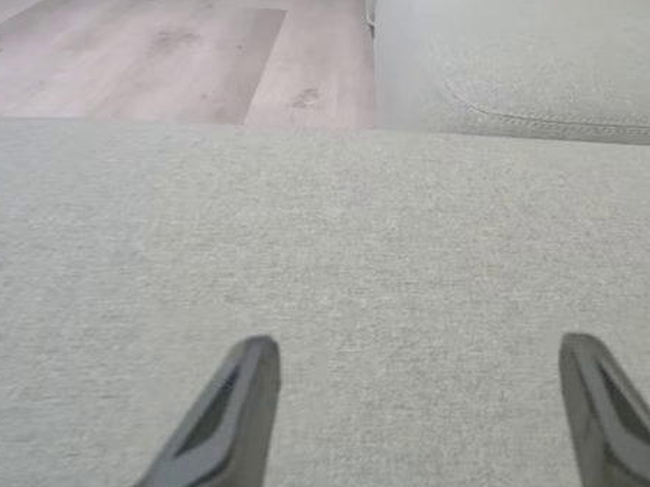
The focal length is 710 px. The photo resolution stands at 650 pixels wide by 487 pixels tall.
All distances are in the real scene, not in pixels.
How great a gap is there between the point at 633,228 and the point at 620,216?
10 mm

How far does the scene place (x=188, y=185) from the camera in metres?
0.346

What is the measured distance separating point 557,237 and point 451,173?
3.21 inches

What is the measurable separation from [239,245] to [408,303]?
0.077 meters

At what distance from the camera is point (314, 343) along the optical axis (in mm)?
234

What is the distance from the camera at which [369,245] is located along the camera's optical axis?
29.1 centimetres

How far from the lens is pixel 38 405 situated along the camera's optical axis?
8.39 inches

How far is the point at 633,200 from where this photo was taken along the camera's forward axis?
13.25 inches

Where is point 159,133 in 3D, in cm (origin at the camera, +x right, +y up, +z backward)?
(-9.1, 6.1, -41.8)

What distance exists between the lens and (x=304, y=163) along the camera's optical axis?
374 millimetres

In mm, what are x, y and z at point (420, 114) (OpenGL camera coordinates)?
(93, 124, -691)

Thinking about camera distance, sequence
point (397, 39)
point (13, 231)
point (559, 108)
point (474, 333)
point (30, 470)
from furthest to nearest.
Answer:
point (397, 39) > point (559, 108) > point (13, 231) > point (474, 333) > point (30, 470)

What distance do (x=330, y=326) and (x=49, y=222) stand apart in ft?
0.464

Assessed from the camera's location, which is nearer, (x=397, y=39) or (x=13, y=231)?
(x=13, y=231)

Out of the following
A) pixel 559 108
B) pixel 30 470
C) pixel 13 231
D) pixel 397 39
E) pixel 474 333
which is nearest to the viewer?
pixel 30 470

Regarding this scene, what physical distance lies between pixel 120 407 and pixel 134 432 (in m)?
0.012

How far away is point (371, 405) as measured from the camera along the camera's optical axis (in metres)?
0.208

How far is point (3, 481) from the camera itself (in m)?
0.189

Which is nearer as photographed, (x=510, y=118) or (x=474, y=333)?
(x=474, y=333)

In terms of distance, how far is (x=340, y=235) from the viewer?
298 mm

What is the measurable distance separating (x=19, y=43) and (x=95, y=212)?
1.728 metres

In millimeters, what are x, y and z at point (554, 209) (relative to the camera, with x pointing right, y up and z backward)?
(108, 16, -325)
